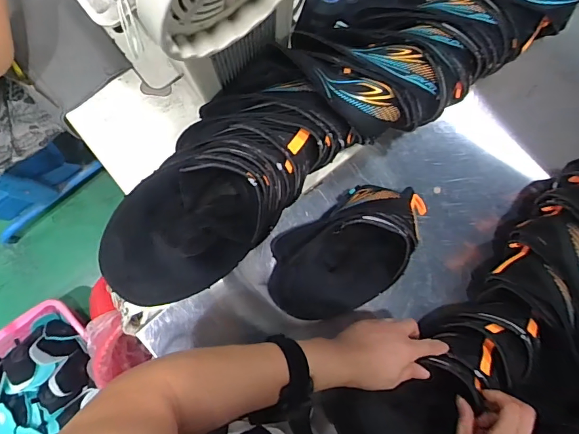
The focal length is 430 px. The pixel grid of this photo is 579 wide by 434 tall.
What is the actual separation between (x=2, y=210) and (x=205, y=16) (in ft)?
3.381

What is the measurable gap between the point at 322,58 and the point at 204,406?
375mm

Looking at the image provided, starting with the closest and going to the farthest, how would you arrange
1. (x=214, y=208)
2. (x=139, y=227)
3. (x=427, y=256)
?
(x=139, y=227), (x=214, y=208), (x=427, y=256)

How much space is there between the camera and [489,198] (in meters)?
0.705

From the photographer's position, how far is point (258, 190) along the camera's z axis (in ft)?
1.563

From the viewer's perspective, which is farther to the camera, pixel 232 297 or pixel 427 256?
pixel 427 256

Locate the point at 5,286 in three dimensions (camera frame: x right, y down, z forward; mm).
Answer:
(-901, 222, 1288)

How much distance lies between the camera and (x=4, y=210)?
1.036 meters

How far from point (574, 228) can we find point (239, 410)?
0.498 metres

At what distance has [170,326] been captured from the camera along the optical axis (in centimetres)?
58.5

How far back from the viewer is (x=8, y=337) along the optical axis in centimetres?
107.3

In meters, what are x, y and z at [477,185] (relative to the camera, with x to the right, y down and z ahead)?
(0.290, -0.050, 0.700)

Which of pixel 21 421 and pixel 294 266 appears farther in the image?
pixel 21 421

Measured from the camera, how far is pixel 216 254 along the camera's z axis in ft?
1.533

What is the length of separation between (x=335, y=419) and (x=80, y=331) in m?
0.782

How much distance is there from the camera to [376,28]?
0.537m

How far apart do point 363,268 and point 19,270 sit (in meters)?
1.155

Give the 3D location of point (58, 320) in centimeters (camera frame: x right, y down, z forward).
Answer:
(-63.7, 28.6, 113.0)

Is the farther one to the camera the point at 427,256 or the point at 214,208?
the point at 427,256

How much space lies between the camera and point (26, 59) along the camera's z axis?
1.800 feet

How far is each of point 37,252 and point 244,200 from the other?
3.522 feet

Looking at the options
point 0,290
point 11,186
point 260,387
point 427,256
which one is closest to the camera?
point 260,387

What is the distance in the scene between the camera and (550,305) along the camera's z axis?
1.814ft
